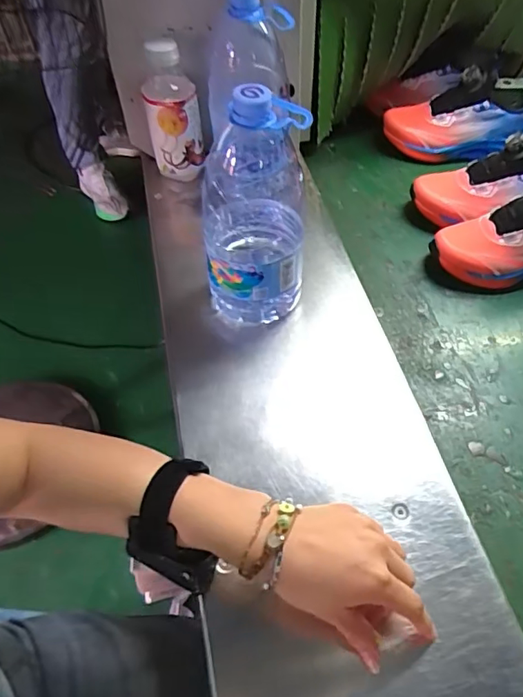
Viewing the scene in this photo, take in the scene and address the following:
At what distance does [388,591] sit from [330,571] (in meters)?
0.04

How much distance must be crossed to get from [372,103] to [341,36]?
19.9 centimetres

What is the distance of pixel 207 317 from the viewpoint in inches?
23.75

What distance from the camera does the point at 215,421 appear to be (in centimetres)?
51.9

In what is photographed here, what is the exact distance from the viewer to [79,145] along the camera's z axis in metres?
1.67

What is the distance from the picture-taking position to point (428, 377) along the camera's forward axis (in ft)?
1.87

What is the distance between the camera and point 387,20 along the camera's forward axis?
2.204ft

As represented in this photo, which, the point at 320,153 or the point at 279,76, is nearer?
the point at 279,76

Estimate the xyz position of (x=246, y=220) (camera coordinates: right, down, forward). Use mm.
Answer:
(-15, -138, 552)

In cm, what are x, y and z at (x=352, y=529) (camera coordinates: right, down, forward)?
(6.7, 13.0, 37.8)

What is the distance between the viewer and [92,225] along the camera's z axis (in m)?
1.83

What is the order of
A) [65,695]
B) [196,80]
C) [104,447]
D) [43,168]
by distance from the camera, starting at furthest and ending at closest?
[43,168] > [196,80] > [65,695] > [104,447]

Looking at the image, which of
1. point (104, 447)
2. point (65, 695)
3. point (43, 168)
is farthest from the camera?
point (43, 168)

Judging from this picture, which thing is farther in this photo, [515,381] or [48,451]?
[515,381]

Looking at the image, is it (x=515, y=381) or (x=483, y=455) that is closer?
(x=483, y=455)

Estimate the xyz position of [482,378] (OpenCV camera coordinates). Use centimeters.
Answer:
(25.1, 3.3, 56.9)

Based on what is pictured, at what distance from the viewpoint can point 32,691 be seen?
486 mm

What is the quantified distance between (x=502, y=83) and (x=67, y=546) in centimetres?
122.8

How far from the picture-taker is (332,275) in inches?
24.95

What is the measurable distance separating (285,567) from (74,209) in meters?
1.74

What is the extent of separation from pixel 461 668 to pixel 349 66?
73.1 cm

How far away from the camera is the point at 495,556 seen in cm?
45.8

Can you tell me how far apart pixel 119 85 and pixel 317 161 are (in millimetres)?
301
